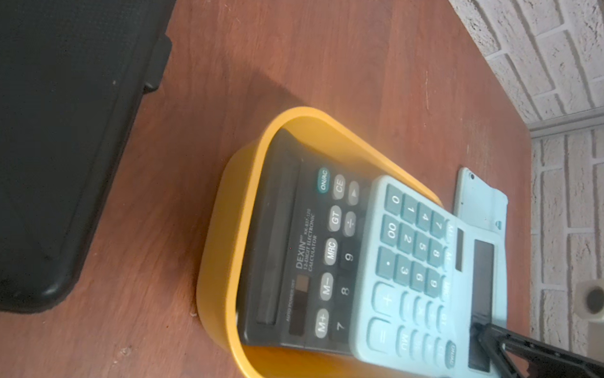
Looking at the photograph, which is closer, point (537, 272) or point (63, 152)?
point (63, 152)

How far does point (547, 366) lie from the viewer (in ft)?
0.894

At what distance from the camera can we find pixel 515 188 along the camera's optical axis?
0.716 meters

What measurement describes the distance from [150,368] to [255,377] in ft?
0.242

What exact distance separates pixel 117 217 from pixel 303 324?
4.95 inches

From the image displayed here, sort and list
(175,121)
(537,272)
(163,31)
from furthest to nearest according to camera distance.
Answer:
1. (537,272)
2. (175,121)
3. (163,31)

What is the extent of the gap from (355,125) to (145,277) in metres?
0.248

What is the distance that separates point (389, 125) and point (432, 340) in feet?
0.772

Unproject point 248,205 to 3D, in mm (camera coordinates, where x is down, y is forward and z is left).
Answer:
(8, 169, 29)

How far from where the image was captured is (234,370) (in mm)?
223

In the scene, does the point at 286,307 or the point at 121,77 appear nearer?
the point at 121,77

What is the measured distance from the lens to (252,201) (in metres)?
0.170

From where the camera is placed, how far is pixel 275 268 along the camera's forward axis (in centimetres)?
18.5

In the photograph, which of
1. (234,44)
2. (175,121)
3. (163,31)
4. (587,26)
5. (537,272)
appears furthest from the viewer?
(537,272)

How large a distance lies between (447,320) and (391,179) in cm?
11.8

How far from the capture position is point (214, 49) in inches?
9.36

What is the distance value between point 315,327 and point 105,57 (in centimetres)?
17.2

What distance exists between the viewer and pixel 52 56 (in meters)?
0.118

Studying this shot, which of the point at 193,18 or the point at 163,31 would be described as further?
the point at 193,18

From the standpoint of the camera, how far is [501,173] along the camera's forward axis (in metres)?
0.665

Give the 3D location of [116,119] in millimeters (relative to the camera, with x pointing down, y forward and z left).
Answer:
(-27, 131, 78)

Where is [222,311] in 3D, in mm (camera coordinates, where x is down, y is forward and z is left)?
(58, 158, 41)

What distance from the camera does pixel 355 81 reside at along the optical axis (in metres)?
0.359
